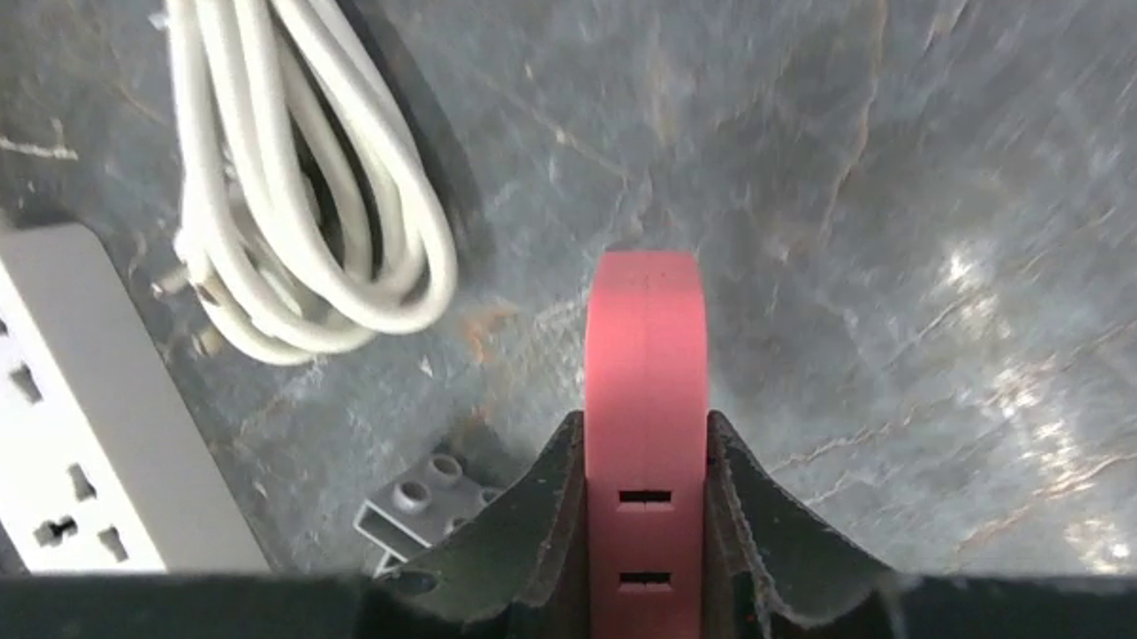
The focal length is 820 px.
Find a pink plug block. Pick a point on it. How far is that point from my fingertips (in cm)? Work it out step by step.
Where the fingertips would meet: at (648, 427), depth: about 15.0 cm
Pink plug block: at (649, 391), depth: about 11.1 cm
Forward = object depth - fingertip depth = 11.1 - 15.0 = -3.9 cm
Right of the fingertips: about 0.0 cm
Down from the fingertips: about -0.9 cm
Straight-line distance = sqrt(forward^2 + right^2 + down^2) = sqrt((-3.9)^2 + 0.0^2 + (-0.9)^2) = 4.0 cm
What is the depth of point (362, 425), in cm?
23.1
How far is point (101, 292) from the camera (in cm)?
23.3
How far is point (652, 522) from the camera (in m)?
0.11
